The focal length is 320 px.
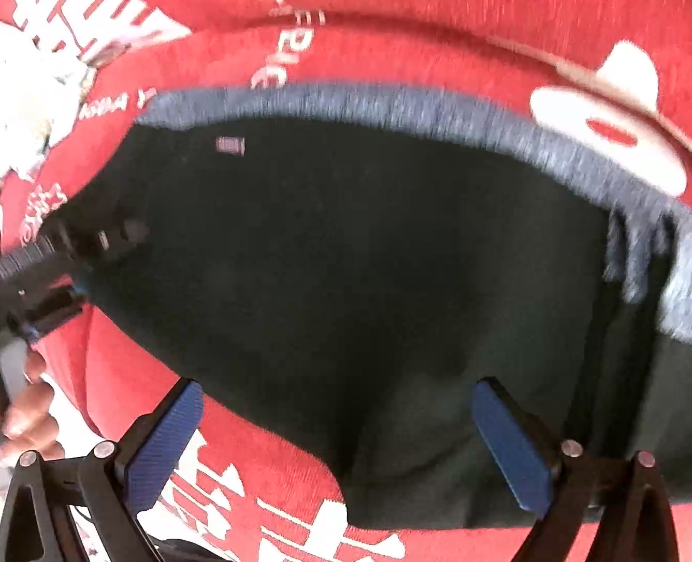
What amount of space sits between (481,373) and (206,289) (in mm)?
160

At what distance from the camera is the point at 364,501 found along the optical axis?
13.7 cm

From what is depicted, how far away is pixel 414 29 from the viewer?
0.187 m

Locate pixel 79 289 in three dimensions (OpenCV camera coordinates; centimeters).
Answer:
(-21.8, 0.5, 19.5)

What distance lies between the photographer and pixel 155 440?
7.1cm

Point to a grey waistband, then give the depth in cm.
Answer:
(395, 102), 15.8 cm

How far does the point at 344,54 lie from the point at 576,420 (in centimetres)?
28.9

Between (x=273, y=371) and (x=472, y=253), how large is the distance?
11.7 centimetres

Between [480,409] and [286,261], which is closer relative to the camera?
[480,409]

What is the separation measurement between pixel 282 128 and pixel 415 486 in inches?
8.37

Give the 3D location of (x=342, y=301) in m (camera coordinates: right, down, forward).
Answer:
(-0.002, 0.010, 0.159)

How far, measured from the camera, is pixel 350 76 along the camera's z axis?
0.204 m

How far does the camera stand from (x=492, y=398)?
9.5 cm

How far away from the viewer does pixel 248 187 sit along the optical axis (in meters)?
0.182

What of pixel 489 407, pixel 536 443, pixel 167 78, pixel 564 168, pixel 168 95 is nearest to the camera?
pixel 536 443

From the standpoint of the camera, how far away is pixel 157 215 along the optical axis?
20.4cm

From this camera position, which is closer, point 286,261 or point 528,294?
point 528,294

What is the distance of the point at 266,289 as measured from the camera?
171 mm
